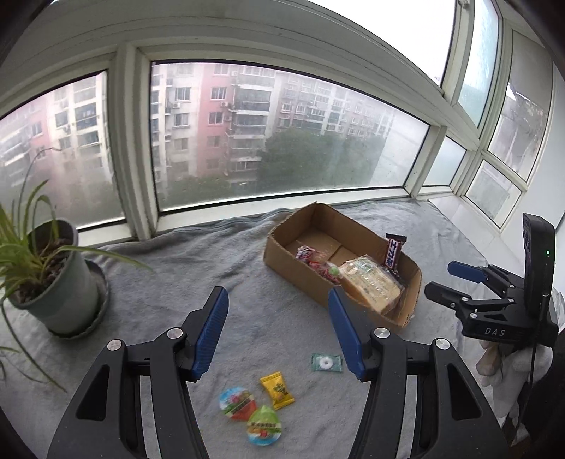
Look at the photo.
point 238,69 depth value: 271 mm.
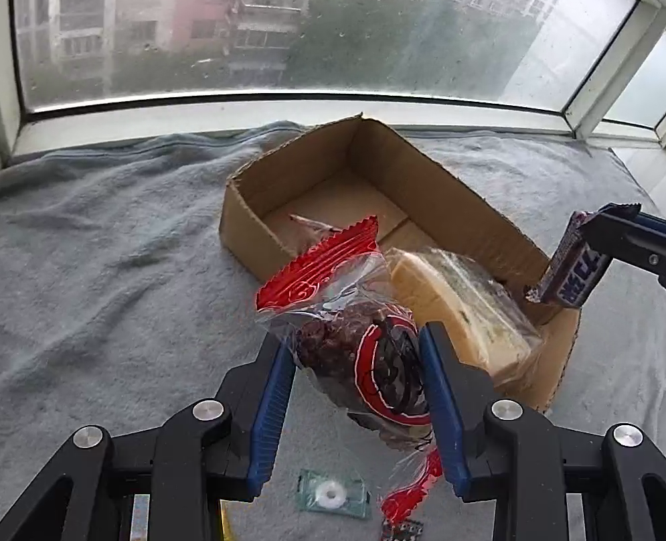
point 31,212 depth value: 258 mm.
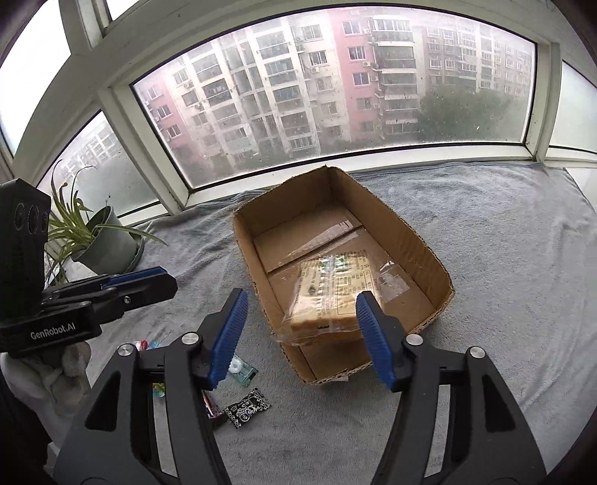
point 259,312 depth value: 278 mm.
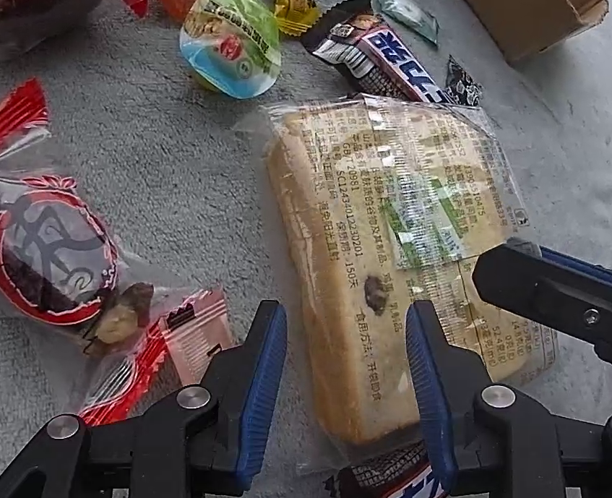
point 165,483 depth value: 60 mm.
